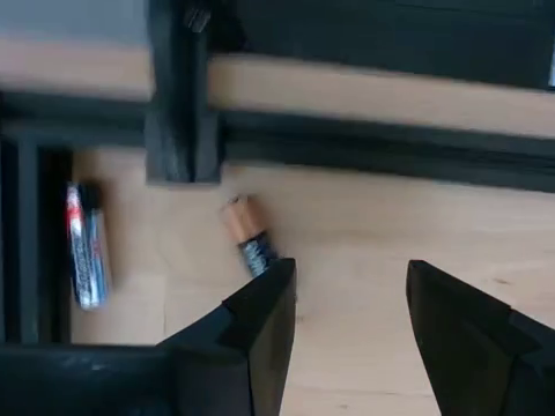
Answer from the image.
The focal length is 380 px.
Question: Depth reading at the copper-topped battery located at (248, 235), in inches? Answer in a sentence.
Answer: In camera coordinates, the copper-topped battery located at (248, 235) has a depth of 6.2 inches.

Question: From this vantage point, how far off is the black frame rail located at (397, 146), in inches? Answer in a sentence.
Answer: The black frame rail located at (397, 146) sits 5.8 inches from the camera.

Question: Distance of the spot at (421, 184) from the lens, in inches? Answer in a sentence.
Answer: Looking through the camera, the spot at (421, 184) is about 6.1 inches away.

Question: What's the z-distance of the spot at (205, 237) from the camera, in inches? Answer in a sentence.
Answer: From the viewpoint of this photo, the spot at (205, 237) is 6.5 inches away.

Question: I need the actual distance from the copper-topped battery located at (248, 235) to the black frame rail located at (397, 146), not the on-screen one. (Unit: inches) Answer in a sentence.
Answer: From the copper-topped battery located at (248, 235) to the black frame rail located at (397, 146) it is 2.8 inches.

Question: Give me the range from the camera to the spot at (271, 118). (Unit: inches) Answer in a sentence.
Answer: The spot at (271, 118) appears at a camera distance of 5.7 inches.

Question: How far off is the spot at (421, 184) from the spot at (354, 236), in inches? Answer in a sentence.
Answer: The estimated distance from the spot at (421, 184) to the spot at (354, 236) is 1.4 inches.

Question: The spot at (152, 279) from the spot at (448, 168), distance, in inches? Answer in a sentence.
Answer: The 3D distance between the spot at (152, 279) and the spot at (448, 168) comes to 5.3 inches.

